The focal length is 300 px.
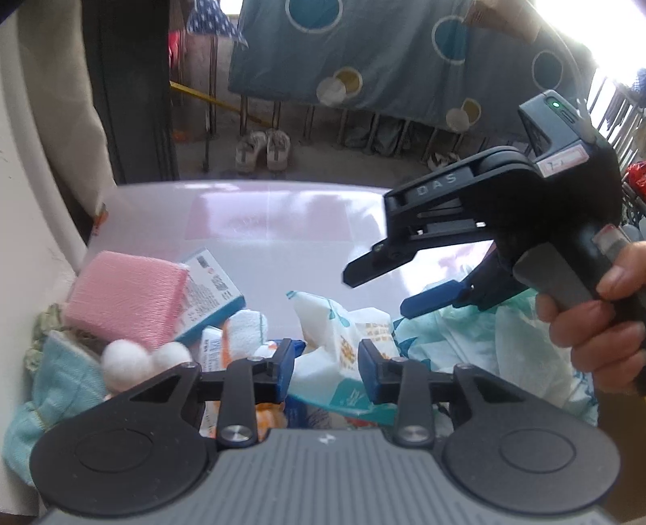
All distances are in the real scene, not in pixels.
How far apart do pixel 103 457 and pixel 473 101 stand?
59.40 inches

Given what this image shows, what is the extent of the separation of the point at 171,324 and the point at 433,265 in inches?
10.92

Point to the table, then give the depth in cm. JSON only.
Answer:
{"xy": [283, 226], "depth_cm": 32.6}

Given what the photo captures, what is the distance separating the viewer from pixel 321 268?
0.30 m

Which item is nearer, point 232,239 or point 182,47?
point 232,239

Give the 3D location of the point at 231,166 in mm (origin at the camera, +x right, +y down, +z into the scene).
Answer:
(-389, -434, 1140)

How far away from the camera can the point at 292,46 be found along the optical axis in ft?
3.06

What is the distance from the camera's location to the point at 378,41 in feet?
3.02

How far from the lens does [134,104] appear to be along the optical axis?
16.96 inches

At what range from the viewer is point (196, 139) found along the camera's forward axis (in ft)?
4.03

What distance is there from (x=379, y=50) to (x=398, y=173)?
1.881 ft

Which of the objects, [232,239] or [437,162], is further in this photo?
[437,162]

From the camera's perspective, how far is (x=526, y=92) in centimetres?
100.8

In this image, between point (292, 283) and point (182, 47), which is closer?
point (292, 283)

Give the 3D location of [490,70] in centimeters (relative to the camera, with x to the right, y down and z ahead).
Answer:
(72.3, -88.9, 95.9)

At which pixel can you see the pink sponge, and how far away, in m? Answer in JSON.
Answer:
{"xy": [125, 299], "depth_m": 0.206}

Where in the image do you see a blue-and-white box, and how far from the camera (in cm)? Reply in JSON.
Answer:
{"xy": [214, 290], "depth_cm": 26.0}

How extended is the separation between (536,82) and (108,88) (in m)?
1.62

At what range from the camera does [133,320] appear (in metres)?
0.20

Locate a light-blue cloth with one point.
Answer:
(61,384)

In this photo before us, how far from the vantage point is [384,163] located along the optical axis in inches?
52.91
